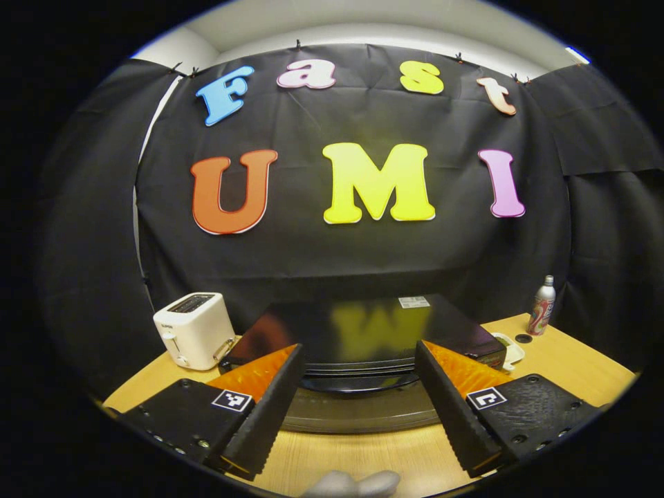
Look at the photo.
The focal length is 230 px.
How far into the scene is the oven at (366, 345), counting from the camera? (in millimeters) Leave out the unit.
212
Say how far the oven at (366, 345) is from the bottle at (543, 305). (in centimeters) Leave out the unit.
46.9
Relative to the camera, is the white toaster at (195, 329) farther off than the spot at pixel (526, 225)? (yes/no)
no
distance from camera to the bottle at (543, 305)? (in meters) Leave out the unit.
0.322
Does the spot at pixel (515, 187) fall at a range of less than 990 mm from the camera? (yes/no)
yes
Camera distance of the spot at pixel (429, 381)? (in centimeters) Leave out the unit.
9.6
